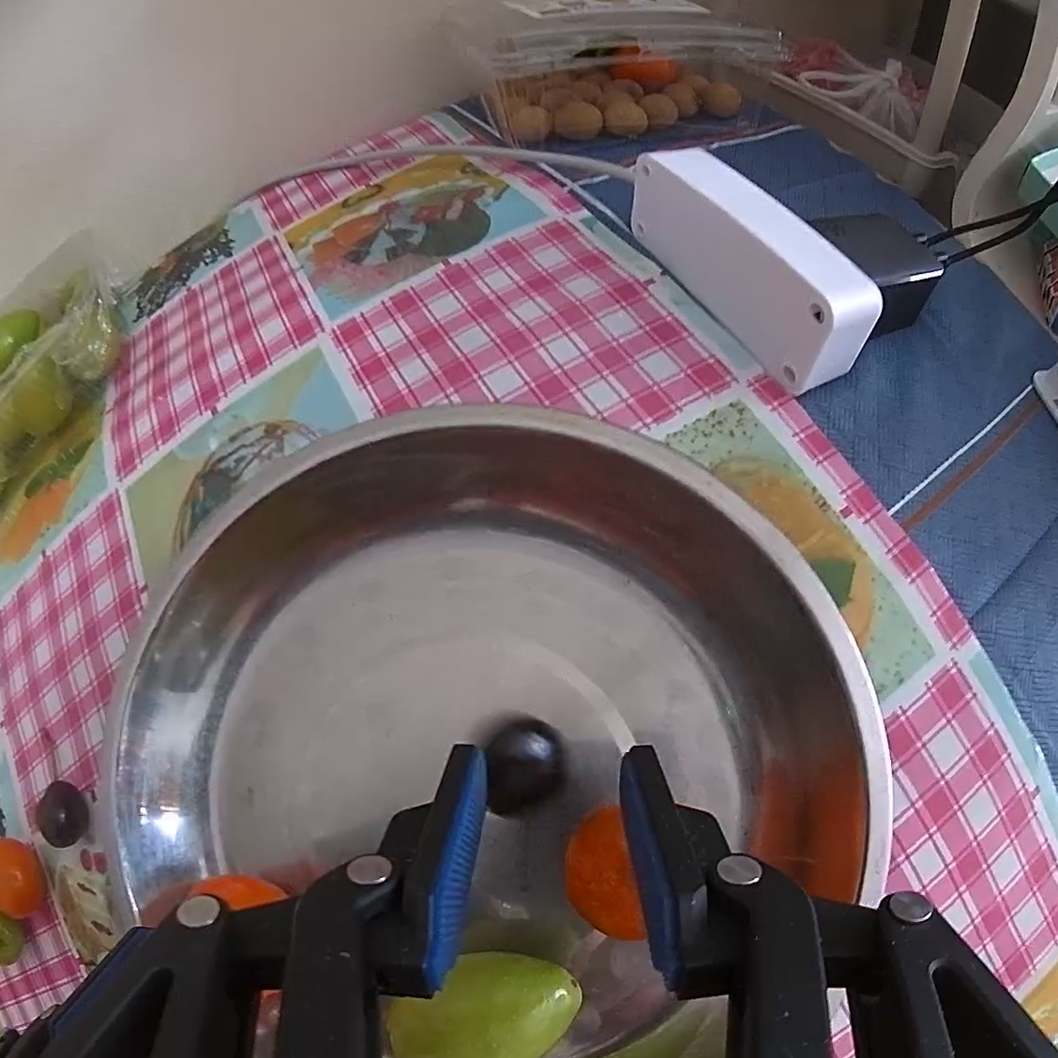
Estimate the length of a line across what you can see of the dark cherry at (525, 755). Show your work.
Real size ≈ 2.7 cm
Edge pixels: (522, 716), (530, 810)
Size in pixels = sqrt((530 - 522)^2 + (810 - 716)^2) = 94 px
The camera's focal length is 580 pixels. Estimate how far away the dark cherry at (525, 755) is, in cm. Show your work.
Depth = focal length * real size / size in pixels = 580 * 2.7 / 94 = 16.7 cm
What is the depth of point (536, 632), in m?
0.177
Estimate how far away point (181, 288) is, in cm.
25.9
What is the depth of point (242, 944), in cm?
6.6
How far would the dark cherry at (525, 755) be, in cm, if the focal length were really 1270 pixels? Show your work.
Depth = focal length * real size / size in pixels = 1270 * 2.7 / 94 = 36.5 cm
